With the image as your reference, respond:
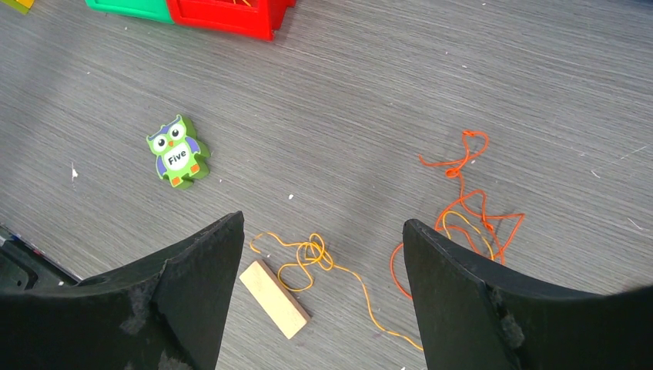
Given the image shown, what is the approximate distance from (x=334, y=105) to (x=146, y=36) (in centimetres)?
25.6

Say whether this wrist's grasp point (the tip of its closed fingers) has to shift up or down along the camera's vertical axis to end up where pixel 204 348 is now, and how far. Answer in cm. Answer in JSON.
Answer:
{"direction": "down", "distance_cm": 3.5}

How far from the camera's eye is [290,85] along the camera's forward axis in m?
0.348

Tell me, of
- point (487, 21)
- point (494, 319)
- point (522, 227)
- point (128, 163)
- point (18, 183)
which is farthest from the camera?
point (18, 183)

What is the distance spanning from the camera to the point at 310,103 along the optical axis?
340 mm

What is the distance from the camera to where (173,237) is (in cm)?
35.6

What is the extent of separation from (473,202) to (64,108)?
1.606 ft

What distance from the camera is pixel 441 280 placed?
3.93 inches

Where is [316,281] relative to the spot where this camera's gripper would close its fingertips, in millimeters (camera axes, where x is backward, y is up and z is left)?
(-166, -74, 8)

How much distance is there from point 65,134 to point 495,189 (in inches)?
19.39

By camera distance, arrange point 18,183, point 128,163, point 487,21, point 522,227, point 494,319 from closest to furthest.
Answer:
point 494,319
point 522,227
point 487,21
point 128,163
point 18,183

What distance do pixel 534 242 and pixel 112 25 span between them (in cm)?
52.8

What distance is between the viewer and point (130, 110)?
391 mm

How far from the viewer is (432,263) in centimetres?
10.8

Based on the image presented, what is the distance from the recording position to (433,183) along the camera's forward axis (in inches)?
11.93

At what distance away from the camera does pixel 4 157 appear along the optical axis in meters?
0.426

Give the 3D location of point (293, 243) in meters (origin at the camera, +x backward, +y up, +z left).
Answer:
(-0.319, -0.055, 0.034)

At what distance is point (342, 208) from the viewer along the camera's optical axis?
31.9 centimetres

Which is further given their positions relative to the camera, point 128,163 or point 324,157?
point 128,163

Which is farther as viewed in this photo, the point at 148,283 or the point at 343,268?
the point at 343,268

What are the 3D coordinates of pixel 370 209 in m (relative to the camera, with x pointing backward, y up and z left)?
(-0.313, -0.022, -0.039)

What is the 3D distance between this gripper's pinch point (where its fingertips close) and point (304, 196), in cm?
18.1

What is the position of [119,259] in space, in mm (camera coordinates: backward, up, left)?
(-367, -81, 232)

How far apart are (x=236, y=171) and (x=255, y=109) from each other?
0.227 ft

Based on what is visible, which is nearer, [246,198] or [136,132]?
[246,198]

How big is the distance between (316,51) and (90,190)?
0.307 m

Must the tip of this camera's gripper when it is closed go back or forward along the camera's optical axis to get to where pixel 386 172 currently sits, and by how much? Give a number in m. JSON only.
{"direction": "forward", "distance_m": 0.165}
